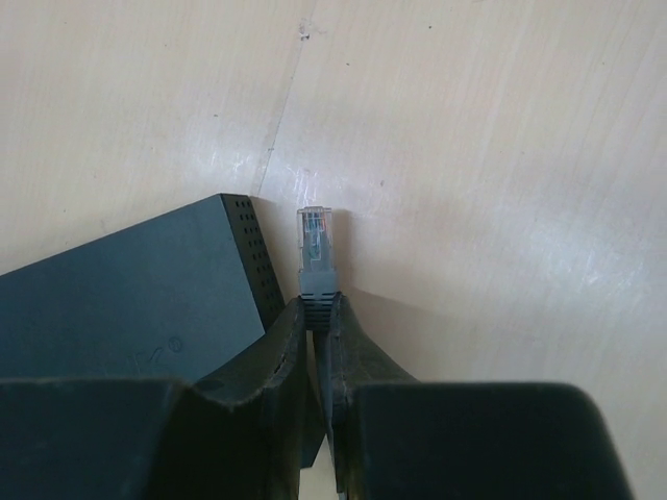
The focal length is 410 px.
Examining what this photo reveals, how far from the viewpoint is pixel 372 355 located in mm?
91

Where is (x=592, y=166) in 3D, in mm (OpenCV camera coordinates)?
(86, -29, 137)

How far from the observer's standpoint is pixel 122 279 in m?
0.147

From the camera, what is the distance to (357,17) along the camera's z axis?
148mm

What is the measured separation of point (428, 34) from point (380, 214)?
6.5 cm

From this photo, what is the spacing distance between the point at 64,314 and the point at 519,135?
177mm

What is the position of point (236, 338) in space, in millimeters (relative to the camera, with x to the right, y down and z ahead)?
(-34, 29, 140)

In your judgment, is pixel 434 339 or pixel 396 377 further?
pixel 434 339

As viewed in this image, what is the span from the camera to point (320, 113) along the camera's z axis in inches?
6.03

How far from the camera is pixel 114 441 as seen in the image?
0.102 feet

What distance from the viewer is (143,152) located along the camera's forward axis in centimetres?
16.8

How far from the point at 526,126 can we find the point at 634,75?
0.117ft

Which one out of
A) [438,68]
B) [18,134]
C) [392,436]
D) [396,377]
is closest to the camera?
[392,436]

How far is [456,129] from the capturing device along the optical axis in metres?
0.144

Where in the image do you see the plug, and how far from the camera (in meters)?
(317,245), 0.139 meters

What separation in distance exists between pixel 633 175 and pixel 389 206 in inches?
3.19

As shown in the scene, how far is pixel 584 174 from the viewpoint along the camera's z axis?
138 mm

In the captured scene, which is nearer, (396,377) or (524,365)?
(396,377)
